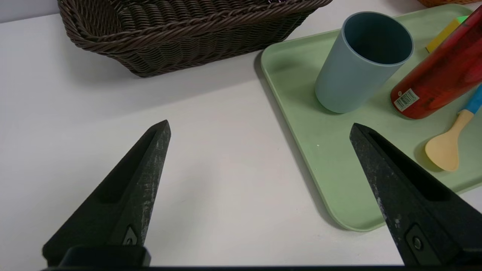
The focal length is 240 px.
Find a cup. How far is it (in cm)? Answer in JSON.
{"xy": [361, 64], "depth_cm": 22.6}
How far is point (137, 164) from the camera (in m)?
0.090
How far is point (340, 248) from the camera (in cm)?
25.3
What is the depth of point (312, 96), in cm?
32.7
